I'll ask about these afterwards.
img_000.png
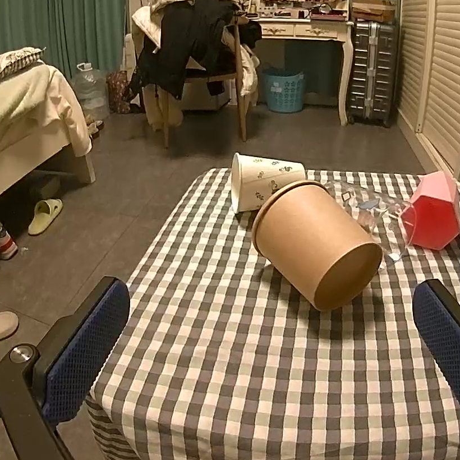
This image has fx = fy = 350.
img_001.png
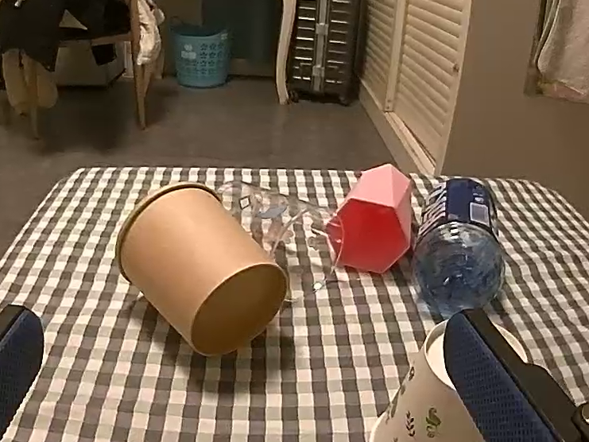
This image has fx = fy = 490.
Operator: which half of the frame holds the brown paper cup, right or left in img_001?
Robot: left
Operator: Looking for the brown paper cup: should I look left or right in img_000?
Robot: right
